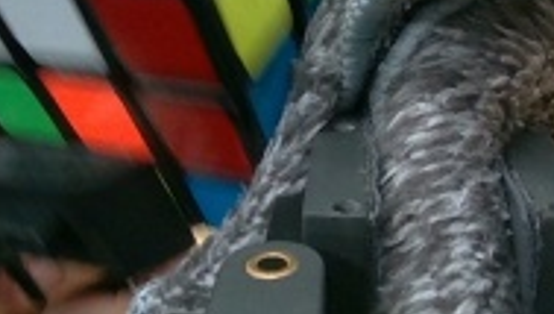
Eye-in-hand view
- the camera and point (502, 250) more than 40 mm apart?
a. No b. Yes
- b. Yes
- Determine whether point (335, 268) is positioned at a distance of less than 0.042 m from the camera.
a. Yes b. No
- b. No
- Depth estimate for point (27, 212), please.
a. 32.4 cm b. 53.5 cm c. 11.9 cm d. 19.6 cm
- c. 11.9 cm
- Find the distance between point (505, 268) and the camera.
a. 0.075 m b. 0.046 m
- a. 0.075 m
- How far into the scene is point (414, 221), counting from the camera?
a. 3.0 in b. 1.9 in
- a. 3.0 in
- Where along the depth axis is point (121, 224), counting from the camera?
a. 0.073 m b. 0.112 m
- b. 0.112 m
